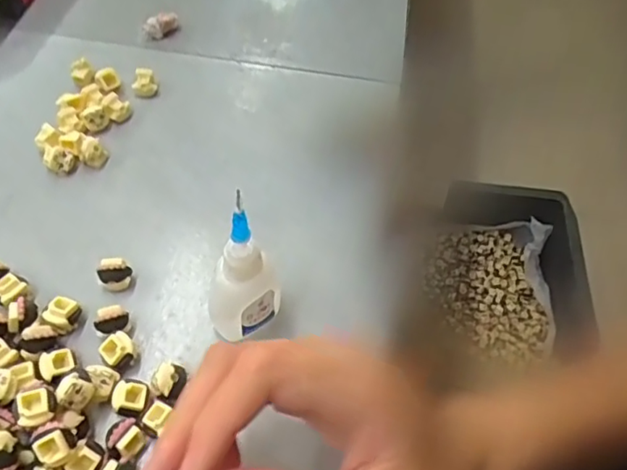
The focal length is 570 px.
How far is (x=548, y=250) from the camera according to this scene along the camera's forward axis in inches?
39.68

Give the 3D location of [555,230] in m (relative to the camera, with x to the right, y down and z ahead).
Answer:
(0.431, -0.008, 1.014)

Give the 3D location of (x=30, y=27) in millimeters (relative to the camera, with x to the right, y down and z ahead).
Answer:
(-198, -145, 399)

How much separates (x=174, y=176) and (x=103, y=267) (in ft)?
0.256

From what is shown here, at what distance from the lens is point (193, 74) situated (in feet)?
1.278

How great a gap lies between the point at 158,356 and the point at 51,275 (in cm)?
7.3

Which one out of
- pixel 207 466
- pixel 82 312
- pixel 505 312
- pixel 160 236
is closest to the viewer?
pixel 207 466

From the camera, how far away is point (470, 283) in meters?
1.027

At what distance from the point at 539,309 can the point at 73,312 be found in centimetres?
87.9

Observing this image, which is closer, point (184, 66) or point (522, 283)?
point (184, 66)

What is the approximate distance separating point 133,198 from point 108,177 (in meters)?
0.023

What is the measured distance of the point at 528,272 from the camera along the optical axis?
1.023m

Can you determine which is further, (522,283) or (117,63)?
(522,283)

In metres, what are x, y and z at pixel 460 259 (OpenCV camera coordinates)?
(0.274, 0.047, 1.062)

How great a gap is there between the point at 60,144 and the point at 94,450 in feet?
0.583

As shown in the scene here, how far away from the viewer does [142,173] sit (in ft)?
1.111

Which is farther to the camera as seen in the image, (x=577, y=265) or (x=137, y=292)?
(x=577, y=265)

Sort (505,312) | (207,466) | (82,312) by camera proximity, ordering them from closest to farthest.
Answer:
1. (207,466)
2. (82,312)
3. (505,312)

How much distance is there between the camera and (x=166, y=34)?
1.328 feet

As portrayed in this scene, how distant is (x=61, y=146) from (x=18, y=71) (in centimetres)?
8.7

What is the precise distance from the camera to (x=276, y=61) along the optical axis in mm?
404

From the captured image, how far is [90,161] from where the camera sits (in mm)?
333

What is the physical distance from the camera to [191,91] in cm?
38.3
